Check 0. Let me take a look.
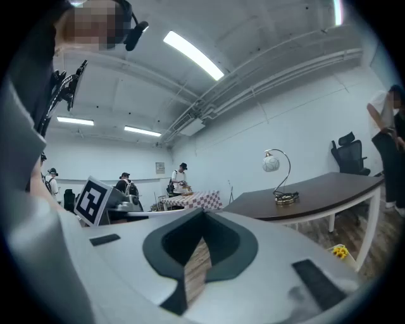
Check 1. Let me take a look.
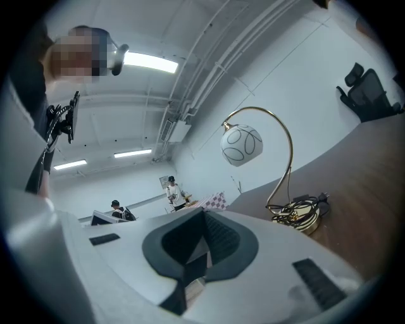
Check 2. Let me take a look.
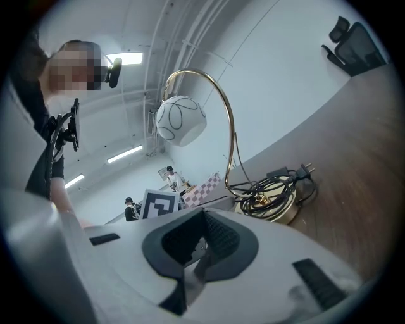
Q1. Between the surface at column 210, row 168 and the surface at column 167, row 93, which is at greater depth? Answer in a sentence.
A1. For the surface at column 210, row 168 versus the surface at column 167, row 93, the deeper object is the surface at column 210, row 168.

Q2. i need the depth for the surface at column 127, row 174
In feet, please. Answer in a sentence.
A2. The distance between the lens and the surface at column 127, row 174 is 10.6ft.

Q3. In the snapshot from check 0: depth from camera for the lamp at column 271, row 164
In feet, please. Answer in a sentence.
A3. The lamp at column 271, row 164 is at a depth of 1.8ft.

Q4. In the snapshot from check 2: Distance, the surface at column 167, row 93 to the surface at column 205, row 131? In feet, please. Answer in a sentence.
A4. The estimated distance from the surface at column 205, row 131 to the surface at column 167, row 93 is 4.2ft.

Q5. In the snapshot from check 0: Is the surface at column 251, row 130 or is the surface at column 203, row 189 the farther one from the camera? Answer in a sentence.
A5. Out of the surface at column 251, row 130 and the surface at column 203, row 189, the one further from the camera is the surface at column 203, row 189.

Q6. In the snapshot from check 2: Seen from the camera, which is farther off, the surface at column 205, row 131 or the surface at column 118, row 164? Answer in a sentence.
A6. From the camera's viewpoint, the farther of the surface at column 205, row 131 and the surface at column 118, row 164 is the surface at column 118, row 164.

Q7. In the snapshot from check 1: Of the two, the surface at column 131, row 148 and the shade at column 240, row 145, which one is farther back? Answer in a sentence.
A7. Of the two, the surface at column 131, row 148 and the shade at column 240, row 145, the farther is the surface at column 131, row 148.

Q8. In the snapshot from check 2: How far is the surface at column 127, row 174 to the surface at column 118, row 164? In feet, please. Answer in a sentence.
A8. The surface at column 118, row 164 lies at a distance from the surface at column 127, row 174 of about 1.8ft.

